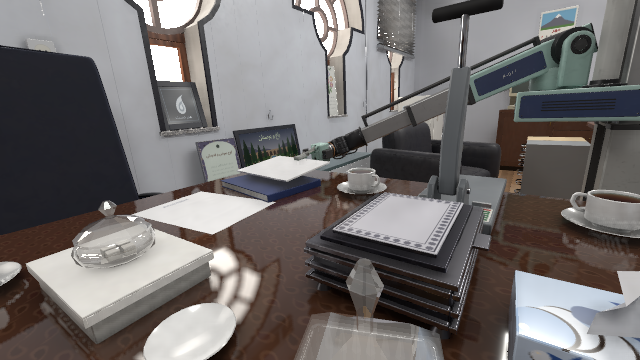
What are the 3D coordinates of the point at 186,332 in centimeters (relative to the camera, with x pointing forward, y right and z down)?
(30.7, -14.9, 17.0)

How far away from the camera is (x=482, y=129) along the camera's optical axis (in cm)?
437.3

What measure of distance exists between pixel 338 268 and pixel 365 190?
425 mm

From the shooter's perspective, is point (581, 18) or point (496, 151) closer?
point (496, 151)

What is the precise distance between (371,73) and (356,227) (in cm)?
355.1

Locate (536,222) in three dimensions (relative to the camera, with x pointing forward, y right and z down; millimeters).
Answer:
(539, 424, 83)

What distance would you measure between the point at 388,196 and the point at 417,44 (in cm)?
501.8

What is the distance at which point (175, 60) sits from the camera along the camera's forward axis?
232.6cm

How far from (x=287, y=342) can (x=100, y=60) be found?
165.8 cm

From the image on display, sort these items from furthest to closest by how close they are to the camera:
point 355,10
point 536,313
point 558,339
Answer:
point 355,10 > point 536,313 > point 558,339

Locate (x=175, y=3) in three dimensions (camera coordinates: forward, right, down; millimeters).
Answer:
(2275, -1197, -1462)

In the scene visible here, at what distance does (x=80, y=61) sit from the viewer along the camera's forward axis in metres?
1.100

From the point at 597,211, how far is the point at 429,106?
612 millimetres

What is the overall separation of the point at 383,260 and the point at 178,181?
5.581 feet

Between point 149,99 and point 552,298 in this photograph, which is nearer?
point 552,298

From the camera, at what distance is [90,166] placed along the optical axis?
43.71 inches

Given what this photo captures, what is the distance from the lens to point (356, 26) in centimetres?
329.5

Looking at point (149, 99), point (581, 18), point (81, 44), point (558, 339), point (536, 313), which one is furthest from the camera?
point (581, 18)

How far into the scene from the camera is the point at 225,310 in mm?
324

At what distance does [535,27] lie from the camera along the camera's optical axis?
12.232ft

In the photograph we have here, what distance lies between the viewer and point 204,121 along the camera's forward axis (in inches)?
72.44

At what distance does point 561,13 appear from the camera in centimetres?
353.8
